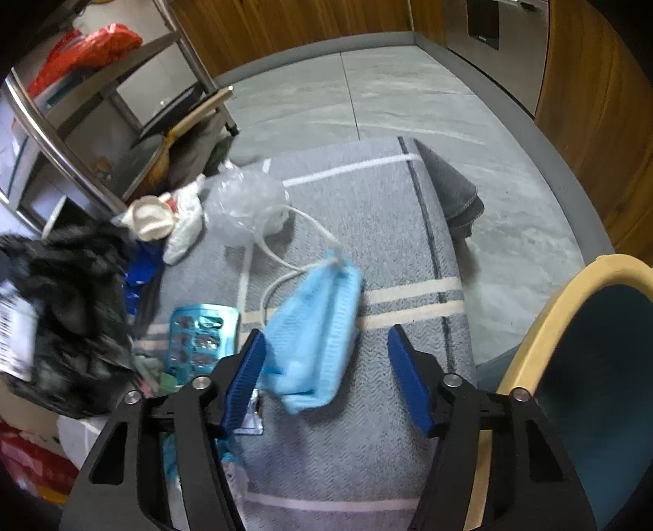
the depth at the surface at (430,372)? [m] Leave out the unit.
0.080
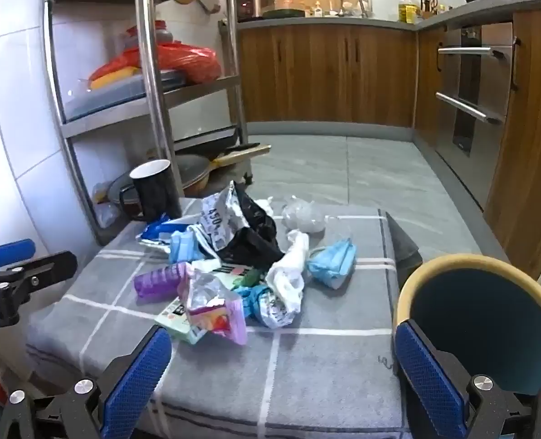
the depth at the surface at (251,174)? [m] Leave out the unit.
1.193
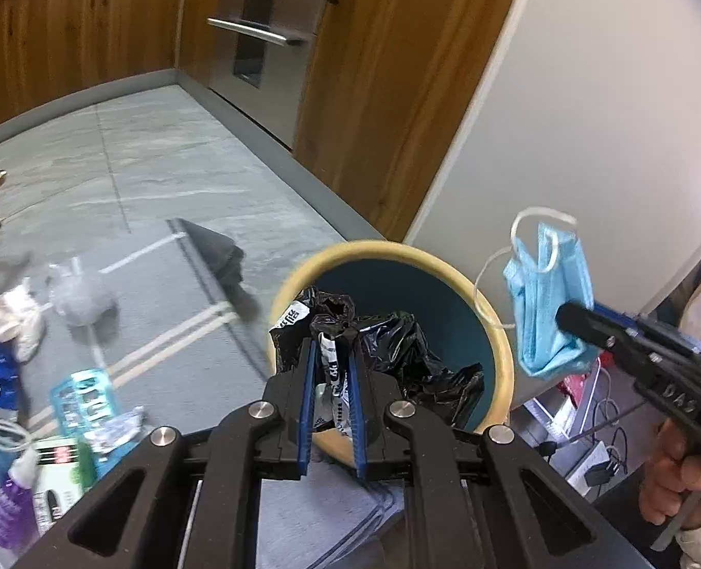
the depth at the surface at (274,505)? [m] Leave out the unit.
0.201
